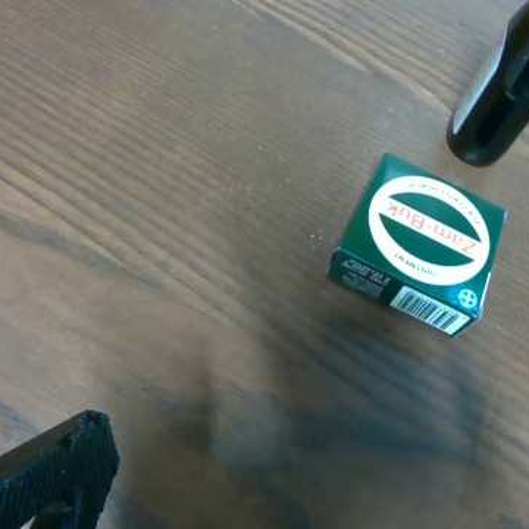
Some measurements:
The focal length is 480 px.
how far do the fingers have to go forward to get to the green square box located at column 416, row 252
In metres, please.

0.112 m

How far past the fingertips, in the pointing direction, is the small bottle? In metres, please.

0.163 m

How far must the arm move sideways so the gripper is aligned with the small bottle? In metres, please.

0.089 m right

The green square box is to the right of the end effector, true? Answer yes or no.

Yes

